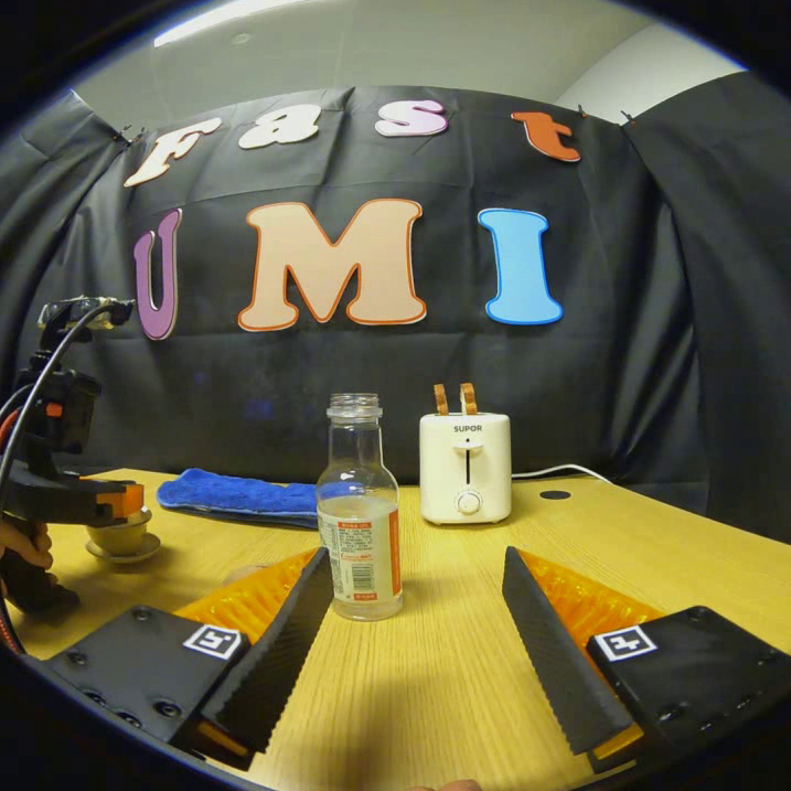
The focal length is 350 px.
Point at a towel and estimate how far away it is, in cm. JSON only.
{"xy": [210, 494], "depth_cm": 44.3}
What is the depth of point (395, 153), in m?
0.67
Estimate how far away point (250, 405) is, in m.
0.67
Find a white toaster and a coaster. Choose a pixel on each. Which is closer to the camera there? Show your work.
White toaster: pixel (465, 441), depth: about 45.5 cm
Coaster: pixel (151, 538), depth: about 28.2 cm
Depths: 28.2 < 45.5
Closer to the camera: coaster
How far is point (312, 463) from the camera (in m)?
0.69
